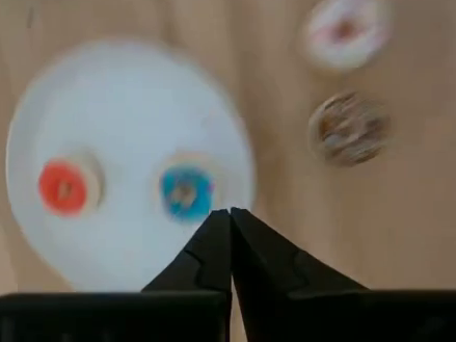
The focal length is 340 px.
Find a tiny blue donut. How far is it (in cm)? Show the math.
Location: (185, 193)
Edge pixels: (186, 164), (186, 220)
Size in pixels = 220 − 164 = 56 px
Actual size ≈ 4.2 cm
Distance from the camera = focal length × actual size / size in pixels = 340 × 4.2 / 56 = 25.5 cm
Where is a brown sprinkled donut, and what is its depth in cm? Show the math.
Location: (347, 127)
Edge pixels: (319, 106), (377, 154)
Size in pixels = √((377 − 319)² + (154 − 106)²) = 75 px
Actual size ≈ 5.1 cm
Distance from the camera = focal length × actual size / size in pixels = 340 × 5.1 / 75 = 23.1 cm
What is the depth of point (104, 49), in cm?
25.1
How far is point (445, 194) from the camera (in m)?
0.227
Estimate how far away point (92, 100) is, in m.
0.262
